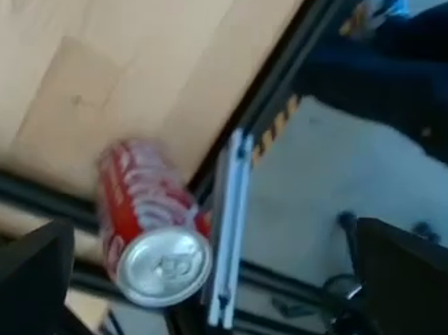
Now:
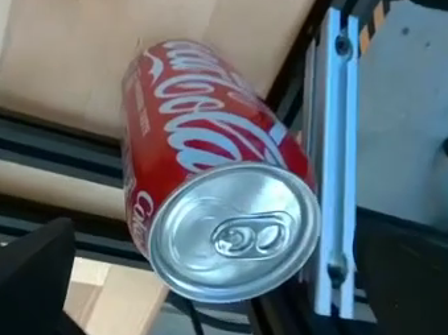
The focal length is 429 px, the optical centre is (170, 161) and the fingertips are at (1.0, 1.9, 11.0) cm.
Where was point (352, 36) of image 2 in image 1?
[247, 147]
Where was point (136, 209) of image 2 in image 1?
[113, 246]
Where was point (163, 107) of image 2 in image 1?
[130, 188]
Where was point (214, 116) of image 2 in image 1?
[160, 198]
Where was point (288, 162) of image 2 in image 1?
[197, 228]
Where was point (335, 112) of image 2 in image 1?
[232, 198]
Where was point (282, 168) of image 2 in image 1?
[193, 231]
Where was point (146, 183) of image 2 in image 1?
[120, 232]
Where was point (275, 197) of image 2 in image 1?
[188, 246]
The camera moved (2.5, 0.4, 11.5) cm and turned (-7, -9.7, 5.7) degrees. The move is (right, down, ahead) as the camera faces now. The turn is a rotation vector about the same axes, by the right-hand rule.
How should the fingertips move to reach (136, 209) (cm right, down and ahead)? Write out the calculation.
Same point in image 1: (113, 246)
Lens distortion: small
Corrected for the turn = (113, 246) rotated by (7, 9.7, -5.7) degrees = (192, 194)
Disparity in x = 192 − 136 = 56 px
Pixels from centre = 192 − 170 = 22 px
Depth = (focal length × move right − pixels from centre × move ahead) ÷ disparity = (429 × 2.5 − 22 × 11.5) ÷ 56 = (1072.5 − 253) ÷ 56 = 819.5 ÷ 56 = 14.6 cm
Right of the camera = (x − centre x) × depth ÷ focal length = (136 − 170) × 14.6 ÷ 429 = -1.2 cm
Down from the camera = (y − centre y) × depth ÷ focal length = (209 − 161) × 14.6 ÷ 429 = 1.6 cm
Offset = (right, down, depth) − fingertips = (-1.2, 1.6, 14.6) − (1.0, 1.9, 11.0) = (-2.2, -0.3, 3.6) cm
Is that point where the fingertips would close? no
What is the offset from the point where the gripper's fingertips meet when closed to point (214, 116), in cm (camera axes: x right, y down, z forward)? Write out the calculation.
Same point in image 1: (160, 198)
Lens distortion: small
Corrected for the turn = (160, 198) rotated by (7, 9.7, -5.7) degrees = (234, 143)
Disparity in y = 143 − 116 = 27 px
Pixels from centre = 143 − 161 = -18 px
Depth = (focal length × move down − pixels from centre × move ahead) ÷ disparity = (429 × 0.4 − (-18) × 11.5) ÷ 27 = (171.6 − (-207)) ÷ 27 = 378.6 ÷ 27 = 14.0 cm
Right of the camera = (x − centre x) × depth ÷ focal length = (214 − 170) × 14.0 ÷ 429 = 1.4 cm
Down from the camera = (y − centre y) × depth ÷ focal length = (116 − 161) × 14.0 ÷ 429 = -1.5 cm
Offset = (right, down, depth) − fingertips = (1.4, -1.5, 14.0) − (1.0, 1.9, 11.0) = (0.4, -3.4, 3.0) cm
Is that point where the fingertips would close? no
